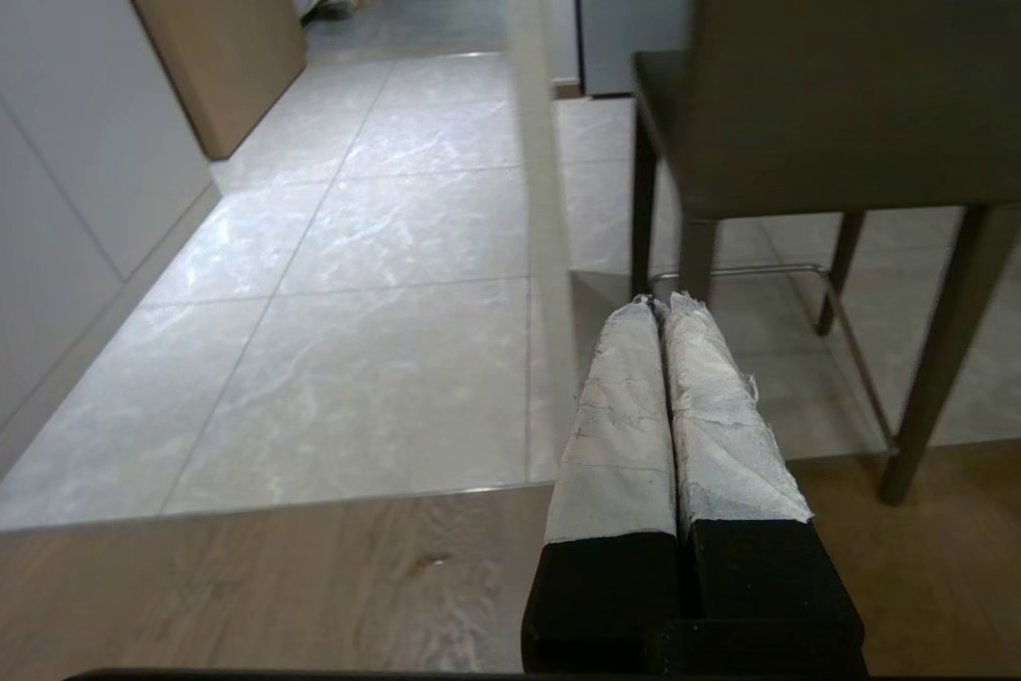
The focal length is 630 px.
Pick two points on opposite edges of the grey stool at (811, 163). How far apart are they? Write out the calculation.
Physical span ≈ 51.1 cm
Edge pixels: (635, 84), (1009, 253)
Span in pixels = √((1009 − 635)² + (253 − 84)²) = 410 px
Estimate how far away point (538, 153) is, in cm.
68.4
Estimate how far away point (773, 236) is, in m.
1.63
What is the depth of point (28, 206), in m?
1.21
